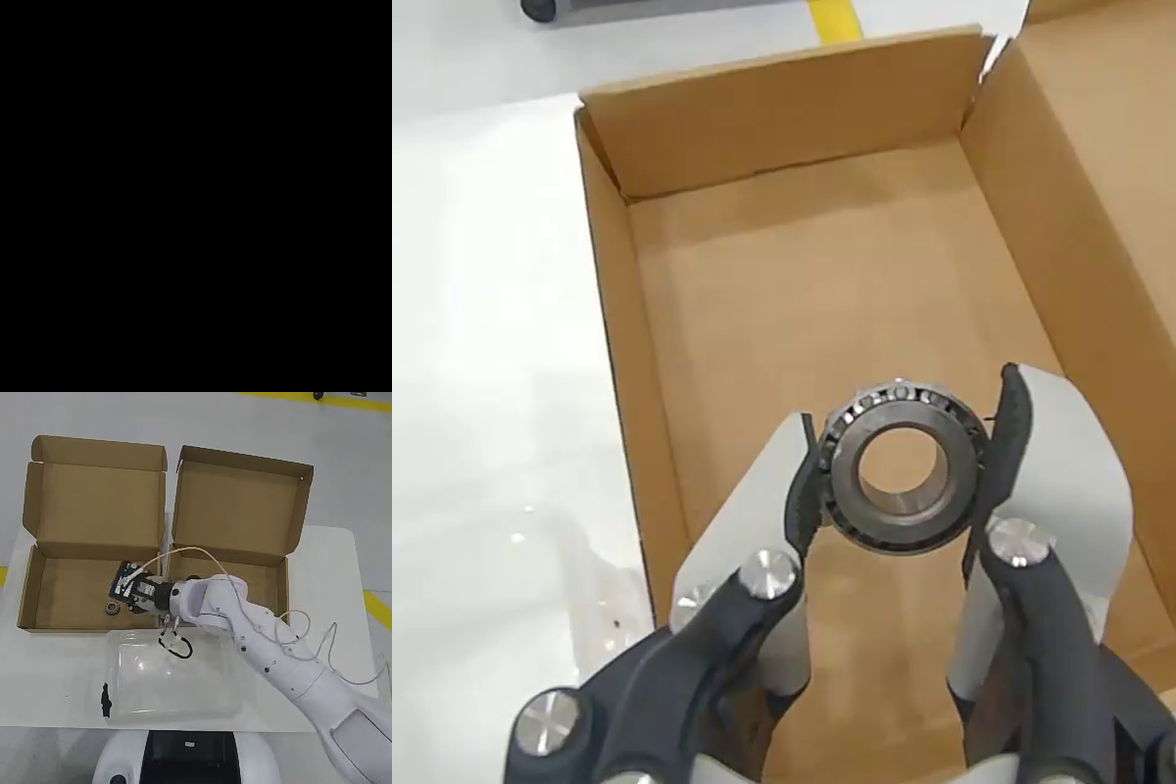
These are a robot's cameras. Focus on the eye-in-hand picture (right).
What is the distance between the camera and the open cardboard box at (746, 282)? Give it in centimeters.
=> Its depth is about 31.5 centimeters.
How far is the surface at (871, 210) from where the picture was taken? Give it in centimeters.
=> Looks like 32.5 centimeters.
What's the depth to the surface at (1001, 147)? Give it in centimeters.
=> Close to 30.2 centimeters.
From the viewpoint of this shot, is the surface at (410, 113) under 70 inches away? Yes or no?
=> Yes
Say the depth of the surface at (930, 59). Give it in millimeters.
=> Estimated at 294 millimeters.
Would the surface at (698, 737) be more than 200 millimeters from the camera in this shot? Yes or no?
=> No
